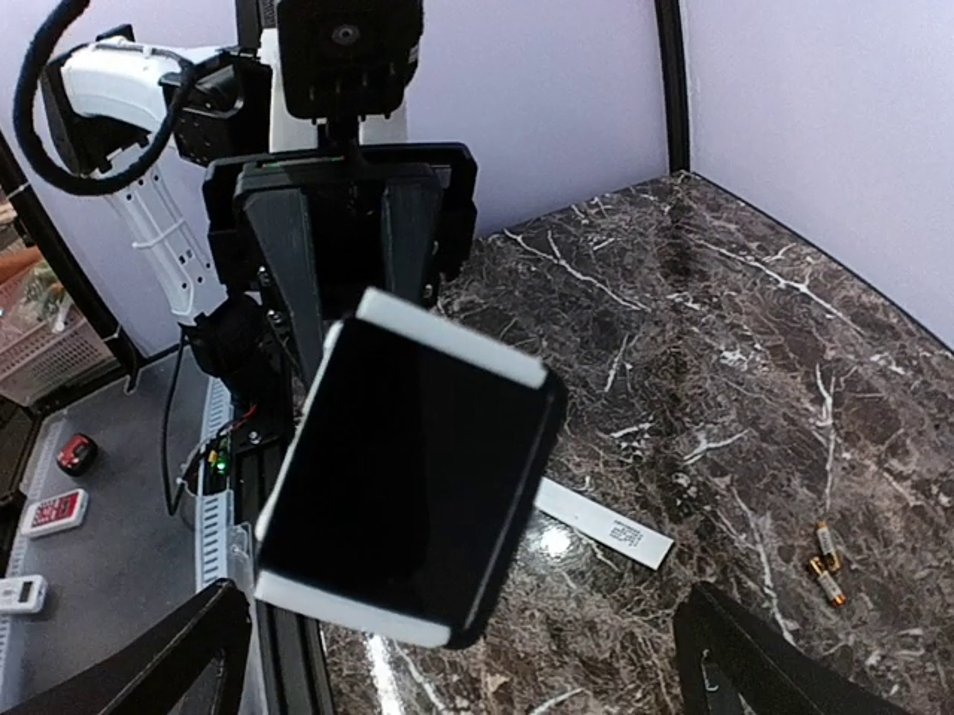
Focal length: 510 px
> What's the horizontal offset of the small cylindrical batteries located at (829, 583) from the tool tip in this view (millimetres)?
It comes to 273 mm right.
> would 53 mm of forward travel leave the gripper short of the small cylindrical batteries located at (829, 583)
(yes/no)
yes
